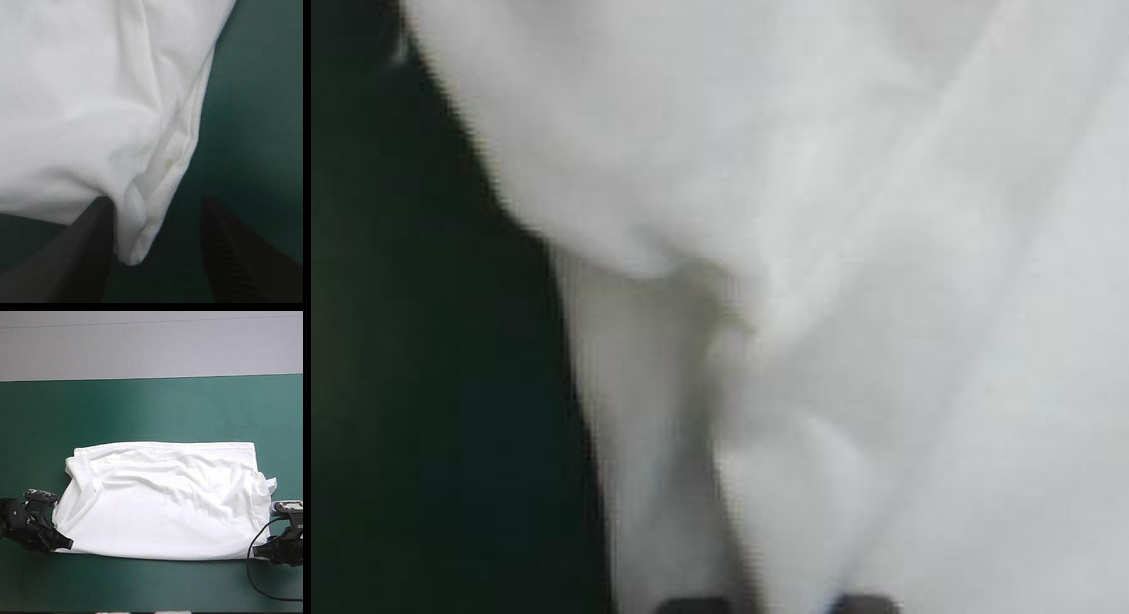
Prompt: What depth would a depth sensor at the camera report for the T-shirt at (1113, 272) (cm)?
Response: 11.2 centimetres

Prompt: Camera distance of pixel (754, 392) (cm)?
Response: 10.2 centimetres

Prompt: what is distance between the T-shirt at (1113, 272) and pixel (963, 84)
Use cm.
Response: 2.3 centimetres

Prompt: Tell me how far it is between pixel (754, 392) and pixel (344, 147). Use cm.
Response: 4.3 centimetres

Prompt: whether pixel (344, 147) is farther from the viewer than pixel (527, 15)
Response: Yes

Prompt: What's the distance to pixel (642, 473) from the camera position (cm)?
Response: 10.9 centimetres

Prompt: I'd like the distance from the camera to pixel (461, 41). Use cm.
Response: 8.9 centimetres

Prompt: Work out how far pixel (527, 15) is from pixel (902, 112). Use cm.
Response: 3.1 centimetres

